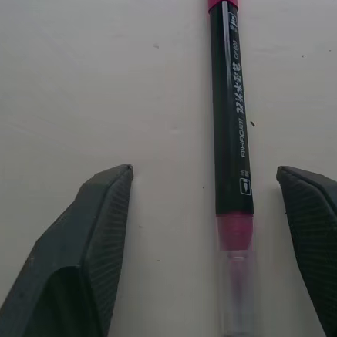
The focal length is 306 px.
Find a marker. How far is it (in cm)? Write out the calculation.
Pixel: (230, 122)
Edge pixels: (214, 152), (248, 151)
Size in the image = sqrt((248 - 214)^2 + (152 - 151)^2) = 34 px
Real size ≈ 1.2 cm
Distance = focal length * real size / size in the image = 306 * 1.2 / 34 = 10.8 cm
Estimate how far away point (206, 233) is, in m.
0.10
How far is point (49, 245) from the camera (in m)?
0.06
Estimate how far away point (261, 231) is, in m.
0.10
